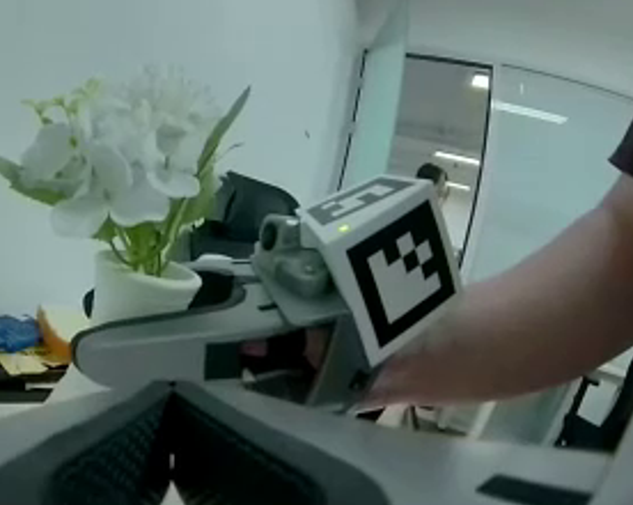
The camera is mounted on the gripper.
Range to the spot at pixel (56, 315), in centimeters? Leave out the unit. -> 35.1
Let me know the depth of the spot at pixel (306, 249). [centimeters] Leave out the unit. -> 20.8
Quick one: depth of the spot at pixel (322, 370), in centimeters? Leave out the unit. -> 17.2
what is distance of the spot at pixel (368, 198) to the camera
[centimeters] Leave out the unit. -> 19.8
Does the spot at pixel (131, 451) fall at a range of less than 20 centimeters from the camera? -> Yes.
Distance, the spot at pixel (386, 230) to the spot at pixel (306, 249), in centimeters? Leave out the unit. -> 5.2
